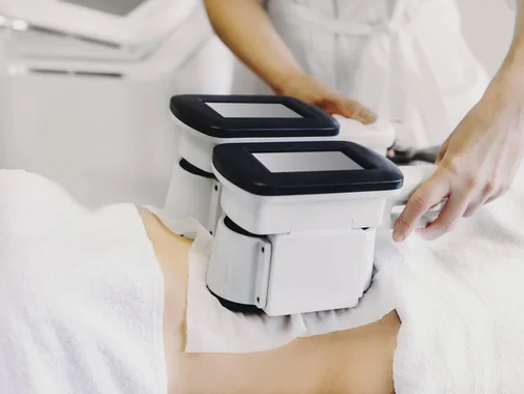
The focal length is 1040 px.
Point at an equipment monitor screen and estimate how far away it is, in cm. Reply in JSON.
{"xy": [307, 162], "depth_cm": 89.7}
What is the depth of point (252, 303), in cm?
88.6
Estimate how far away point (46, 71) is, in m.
1.301
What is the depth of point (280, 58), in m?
1.263
